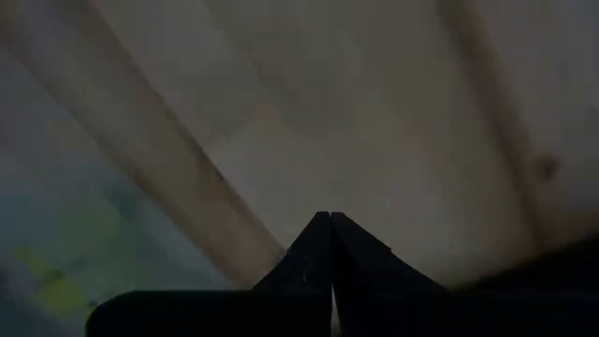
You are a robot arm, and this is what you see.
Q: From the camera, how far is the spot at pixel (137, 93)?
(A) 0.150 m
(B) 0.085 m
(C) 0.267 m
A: A
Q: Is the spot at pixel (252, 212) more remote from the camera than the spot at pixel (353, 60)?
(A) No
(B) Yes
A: B
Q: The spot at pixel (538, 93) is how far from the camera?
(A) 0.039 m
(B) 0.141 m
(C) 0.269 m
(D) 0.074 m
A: B
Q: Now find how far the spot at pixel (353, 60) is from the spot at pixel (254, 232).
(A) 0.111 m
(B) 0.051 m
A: A
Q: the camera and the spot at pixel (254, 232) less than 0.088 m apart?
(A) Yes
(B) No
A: B
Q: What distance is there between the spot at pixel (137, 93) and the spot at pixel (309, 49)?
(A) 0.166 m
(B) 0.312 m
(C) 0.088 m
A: C
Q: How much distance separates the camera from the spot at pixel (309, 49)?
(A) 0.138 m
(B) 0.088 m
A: A
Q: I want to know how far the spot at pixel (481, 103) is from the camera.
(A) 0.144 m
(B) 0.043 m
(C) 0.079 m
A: A
